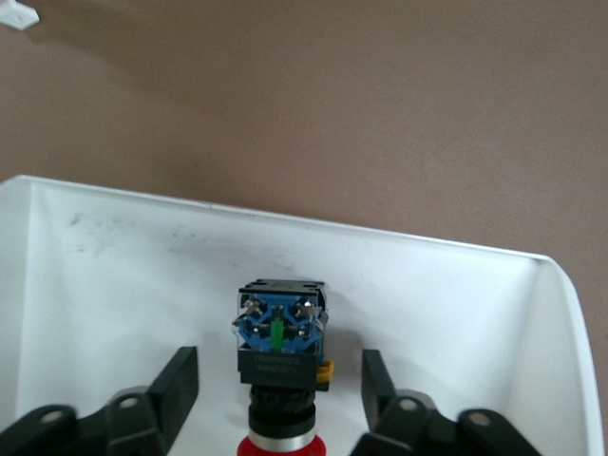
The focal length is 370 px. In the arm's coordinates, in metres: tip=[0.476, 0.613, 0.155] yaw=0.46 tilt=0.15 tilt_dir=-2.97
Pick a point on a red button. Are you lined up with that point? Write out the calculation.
Red button: at (281, 341)
Where the gripper would land: (282, 363)
Gap right in the image ≈ 0.003 m
Gap up in the image ≈ 0.015 m
Image right, in the arm's axes = (cos(yaw), sin(yaw)) = (cos(0.46), sin(0.46)) = (0.896, 0.444)
Image up, in the arm's axes = (-sin(yaw), cos(yaw)) = (-0.444, 0.896)
Move = gap right × image right + gap up × image up = 0.003 × (0.896, 0.444) + 0.015 × (-0.444, 0.896) = (-0.004, 0.015) m
New position = tip + move = (0.476, 0.613) + (-0.004, 0.015) = (0.472, 0.628) m
Distance to move = √((-0.004)² + 0.015²) = 0.016 m
Lined up (within 0.02 m)? 0.016 < 0.02, so yes
